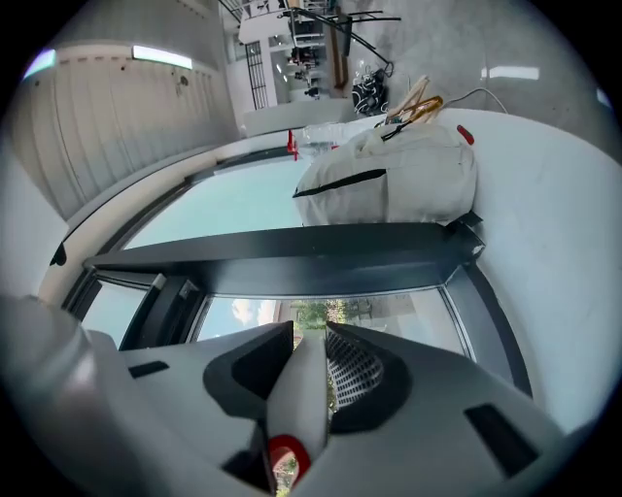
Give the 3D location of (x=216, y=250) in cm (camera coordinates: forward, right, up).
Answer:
(24.1, -17.0, 0.0)

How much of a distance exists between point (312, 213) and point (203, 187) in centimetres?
140.2

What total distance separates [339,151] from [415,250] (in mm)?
229

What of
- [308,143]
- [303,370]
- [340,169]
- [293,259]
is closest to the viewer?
[303,370]

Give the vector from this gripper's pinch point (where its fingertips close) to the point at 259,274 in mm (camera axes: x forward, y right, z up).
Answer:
(139, -81, 12)

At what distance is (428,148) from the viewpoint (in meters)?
0.186

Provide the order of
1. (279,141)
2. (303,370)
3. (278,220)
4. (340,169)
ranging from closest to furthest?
(303,370) → (340,169) → (278,220) → (279,141)

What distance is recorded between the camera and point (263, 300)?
0.313m

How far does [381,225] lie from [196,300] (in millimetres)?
432

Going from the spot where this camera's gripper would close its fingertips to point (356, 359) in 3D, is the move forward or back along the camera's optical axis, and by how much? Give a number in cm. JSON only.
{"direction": "back", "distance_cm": 3.9}

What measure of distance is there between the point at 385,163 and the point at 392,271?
19.1 cm

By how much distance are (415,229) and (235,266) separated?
327mm

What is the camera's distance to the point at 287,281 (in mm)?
259

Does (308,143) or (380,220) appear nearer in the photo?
(380,220)

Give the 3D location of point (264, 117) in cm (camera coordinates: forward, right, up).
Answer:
(187.4, -74.1, 221.3)

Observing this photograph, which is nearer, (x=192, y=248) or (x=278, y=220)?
(x=192, y=248)

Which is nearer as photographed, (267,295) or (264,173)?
(267,295)

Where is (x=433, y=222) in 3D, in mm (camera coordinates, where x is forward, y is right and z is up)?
(239, 250, 57)

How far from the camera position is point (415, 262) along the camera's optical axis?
0.215 m

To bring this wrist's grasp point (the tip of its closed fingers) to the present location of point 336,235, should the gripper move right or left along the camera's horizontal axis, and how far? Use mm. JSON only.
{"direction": "right", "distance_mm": 53}

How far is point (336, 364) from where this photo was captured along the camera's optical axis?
0.288 ft

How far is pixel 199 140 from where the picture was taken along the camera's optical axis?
1.986 meters

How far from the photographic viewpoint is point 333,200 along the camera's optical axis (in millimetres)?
272

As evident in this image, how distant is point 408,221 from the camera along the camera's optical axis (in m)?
0.255

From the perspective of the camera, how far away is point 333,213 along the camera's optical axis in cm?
28.6

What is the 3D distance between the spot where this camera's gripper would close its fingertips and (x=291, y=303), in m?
0.214

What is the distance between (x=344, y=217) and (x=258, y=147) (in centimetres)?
283.4
